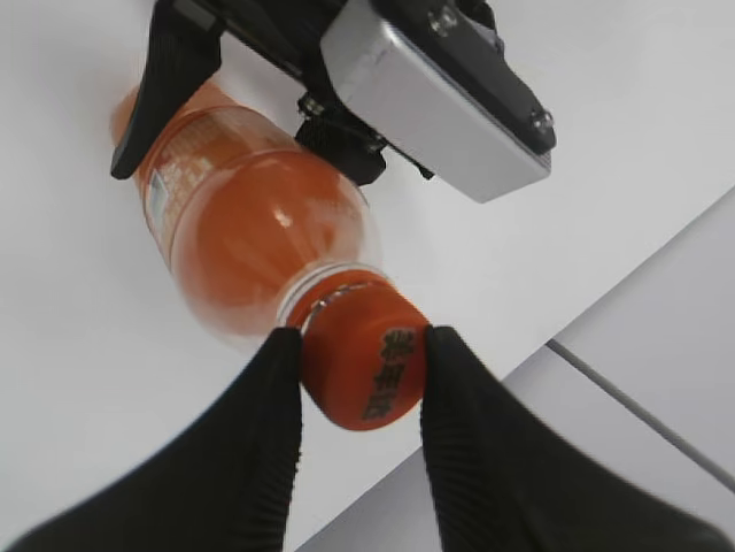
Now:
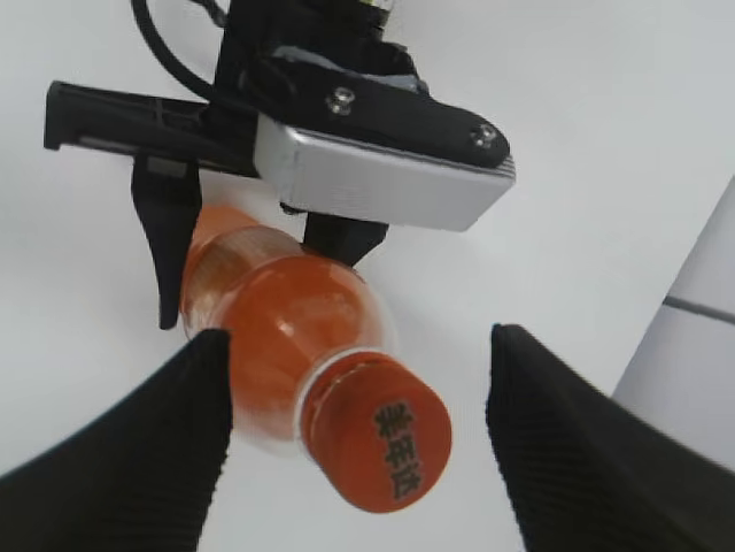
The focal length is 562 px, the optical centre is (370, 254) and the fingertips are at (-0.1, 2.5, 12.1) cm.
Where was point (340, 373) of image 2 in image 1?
[347, 283]
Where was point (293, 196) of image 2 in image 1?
[354, 95]
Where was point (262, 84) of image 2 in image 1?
out of view
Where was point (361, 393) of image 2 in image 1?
[375, 309]
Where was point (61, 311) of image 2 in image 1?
out of view
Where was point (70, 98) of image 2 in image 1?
out of view
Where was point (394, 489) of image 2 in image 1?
[365, 410]
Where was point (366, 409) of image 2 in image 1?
[379, 326]
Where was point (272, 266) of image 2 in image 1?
[279, 156]
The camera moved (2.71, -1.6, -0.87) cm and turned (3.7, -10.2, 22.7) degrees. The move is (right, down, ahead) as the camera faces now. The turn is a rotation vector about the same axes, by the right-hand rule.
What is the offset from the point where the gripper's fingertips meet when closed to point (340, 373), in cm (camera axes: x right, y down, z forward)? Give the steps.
Match in image 1: (347, 283)
Lens distortion: small
With the camera's turn undone = (347, 283) rotated by (-3.7, 10.2, -22.7) degrees = (466, 306)
Shift in x = 466 - 340 = 126 px
Pixels from centre = 466 - 370 = 96 px
Depth = (focal length · move right - pixels from centre · move ahead) / shift = (562 · 2.71 - 96 · (-0.87)) / 126 = (1523.02 - (-83.52)) / 126 = 1606.54 / 126 = 12.8 cm
Right of the camera = (x - centre x) · depth / focal length = (340 - 370) · 12.8 / 562 = -0.7 cm
Down from the camera = (y - centre y) · depth / focal length = (373 - 254) · 12.8 / 562 = 2.7 cm
Offset = (right, down, depth) - fingertips = (-0.7, 2.7, 12.8) - (-0.1, 2.5, 12.1) = (-0.6, 0.2, 0.7) cm
Would closing now pinch that exact spot? maybe
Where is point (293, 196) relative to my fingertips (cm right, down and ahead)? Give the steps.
Match in image 1: (354, 95)
Lens distortion: small
With the camera's turn undone = (354, 95) rotated by (-3.7, 10.2, -22.7) degrees = (399, 131)
Shift in x = 399 - 293 = 106 px
Pixels from centre = 399 - 370 = 29 px
Depth = (focal length · move right - pixels from centre · move ahead) / shift = (562 · 2.71 - 29 · (-0.87)) / 106 = (1523.02 - (-25.23)) / 106 = 1548.25 / 106 = 14.6 cm
Right of the camera = (x - centre x) · depth / focal length = (293 - 370) · 14.6 / 562 = -2.0 cm
Down from the camera = (y - centre y) · depth / focal length = (196 - 254) · 14.6 / 562 = -1.5 cm
Offset = (right, down, depth) - fingertips = (-2.0, -1.5, 14.6) - (-0.1, 2.5, 12.1) = (-1.9, -4.0, 2.5) cm
Would closing now pinch that exact spot? no
